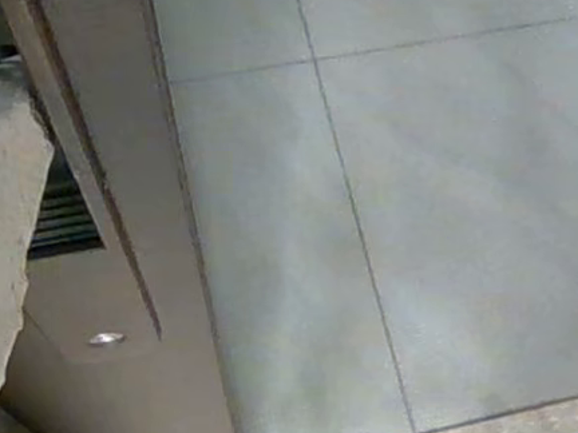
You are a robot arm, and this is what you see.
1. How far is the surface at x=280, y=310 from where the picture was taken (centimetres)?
About 124.0 cm.
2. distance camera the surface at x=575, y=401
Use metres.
It's about 1.199 m away.
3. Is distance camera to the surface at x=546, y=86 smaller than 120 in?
Yep
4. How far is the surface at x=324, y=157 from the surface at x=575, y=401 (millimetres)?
Looks like 493 mm.
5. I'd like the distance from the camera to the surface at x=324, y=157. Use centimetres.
130.8 cm, roughly.
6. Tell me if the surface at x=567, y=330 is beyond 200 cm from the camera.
Nope
